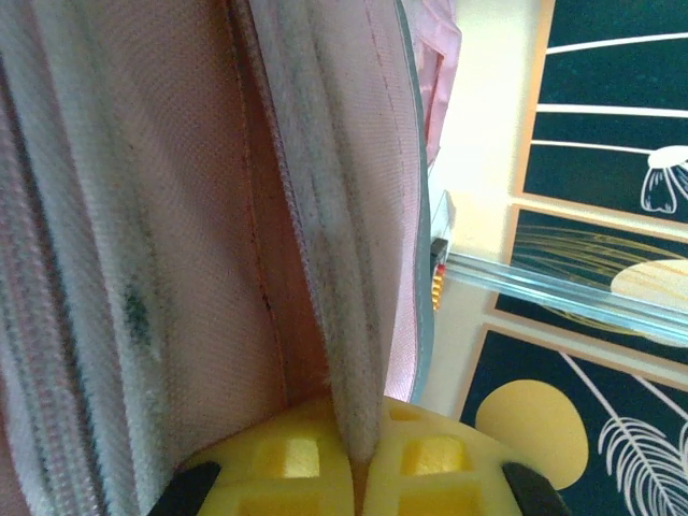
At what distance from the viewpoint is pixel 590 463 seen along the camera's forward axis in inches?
26.91

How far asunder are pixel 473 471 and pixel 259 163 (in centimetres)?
6.7

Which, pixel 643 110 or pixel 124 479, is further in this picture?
pixel 643 110

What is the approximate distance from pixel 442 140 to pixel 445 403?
1.542 feet

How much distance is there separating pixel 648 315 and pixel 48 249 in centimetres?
88.1

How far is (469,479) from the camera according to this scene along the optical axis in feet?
0.216

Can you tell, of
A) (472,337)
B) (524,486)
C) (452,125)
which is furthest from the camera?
(472,337)

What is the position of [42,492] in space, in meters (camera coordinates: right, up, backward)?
(-0.049, -0.038, -0.069)

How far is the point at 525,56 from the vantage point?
1.301ft

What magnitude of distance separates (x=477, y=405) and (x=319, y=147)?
776mm

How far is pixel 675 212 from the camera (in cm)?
50.2

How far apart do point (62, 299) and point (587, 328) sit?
2.828 ft

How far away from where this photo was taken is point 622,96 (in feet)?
1.294

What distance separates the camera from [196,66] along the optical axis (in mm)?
74

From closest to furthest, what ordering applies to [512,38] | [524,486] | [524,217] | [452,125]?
[524,486], [512,38], [452,125], [524,217]

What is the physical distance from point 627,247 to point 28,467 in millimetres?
708

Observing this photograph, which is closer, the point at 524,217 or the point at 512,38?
the point at 512,38

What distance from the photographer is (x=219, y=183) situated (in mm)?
81

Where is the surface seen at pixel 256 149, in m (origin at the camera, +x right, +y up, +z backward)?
(-0.017, 0.022, -0.085)

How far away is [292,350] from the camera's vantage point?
3.70 inches

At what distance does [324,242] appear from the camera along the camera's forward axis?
3.03 inches

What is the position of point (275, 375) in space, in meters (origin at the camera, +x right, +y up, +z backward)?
(-0.015, -0.025, -0.093)

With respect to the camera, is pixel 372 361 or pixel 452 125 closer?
pixel 372 361
